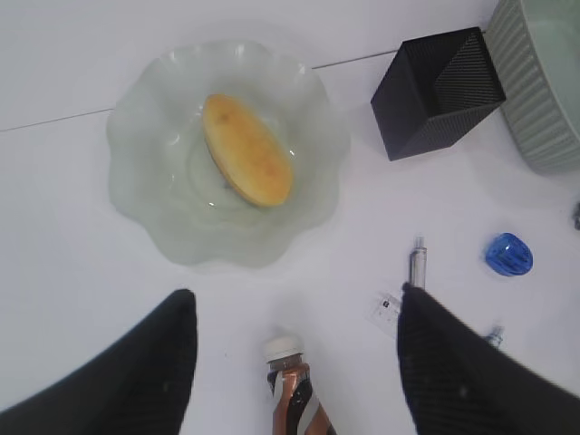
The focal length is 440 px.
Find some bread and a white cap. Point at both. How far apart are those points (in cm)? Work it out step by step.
Bread: at (246, 151), depth ≈ 39.1 cm
White cap: at (285, 346), depth ≈ 38.1 cm
Offset across the image ≈ 17.1 cm
Depth offset = 39.1 - 38.1 = 1.0 cm
Straight-line distance = √(offset across the image² + depth offset²) = √(17.1² + 1.0²) = 17.1 cm
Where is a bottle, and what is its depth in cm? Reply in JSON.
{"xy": [299, 412], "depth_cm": 36.2}
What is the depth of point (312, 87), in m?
0.426
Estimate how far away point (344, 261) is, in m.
0.441
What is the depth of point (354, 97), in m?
0.484
